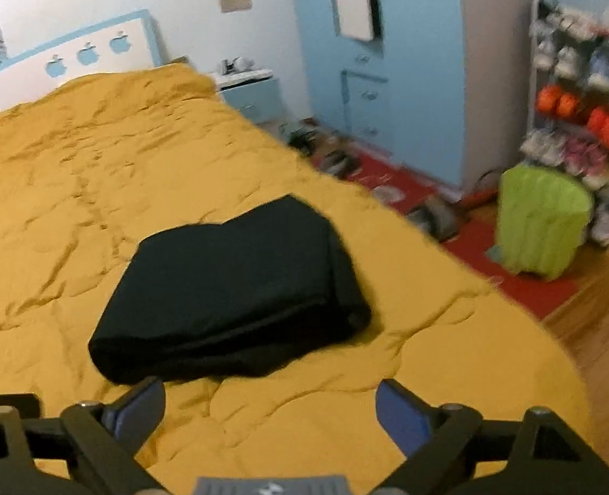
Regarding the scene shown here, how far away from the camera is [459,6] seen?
110.1 cm

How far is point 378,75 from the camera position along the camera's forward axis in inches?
64.29

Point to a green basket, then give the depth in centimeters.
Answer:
(542, 218), 95.2 centimeters

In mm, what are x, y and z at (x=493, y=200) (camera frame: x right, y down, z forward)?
(781, -208, 1557)

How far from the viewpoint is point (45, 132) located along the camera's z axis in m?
1.192

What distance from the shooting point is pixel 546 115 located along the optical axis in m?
1.291

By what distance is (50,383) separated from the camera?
1.017 feet

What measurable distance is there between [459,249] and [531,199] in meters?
0.300

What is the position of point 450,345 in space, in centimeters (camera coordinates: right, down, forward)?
(11.1, 7.2, 28.8)

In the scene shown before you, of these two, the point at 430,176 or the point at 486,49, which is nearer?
the point at 486,49

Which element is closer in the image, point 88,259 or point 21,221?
point 88,259

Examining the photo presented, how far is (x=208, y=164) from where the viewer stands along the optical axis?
2.395 ft

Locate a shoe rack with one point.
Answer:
(593,122)

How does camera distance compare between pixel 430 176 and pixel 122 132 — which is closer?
pixel 122 132

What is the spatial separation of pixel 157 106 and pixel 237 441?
1290mm

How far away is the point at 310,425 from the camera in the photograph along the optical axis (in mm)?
236

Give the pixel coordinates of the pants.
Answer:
(234, 288)

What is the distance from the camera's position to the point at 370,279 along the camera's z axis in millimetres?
370

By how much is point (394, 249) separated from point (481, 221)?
1163 millimetres

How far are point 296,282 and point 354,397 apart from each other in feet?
0.318
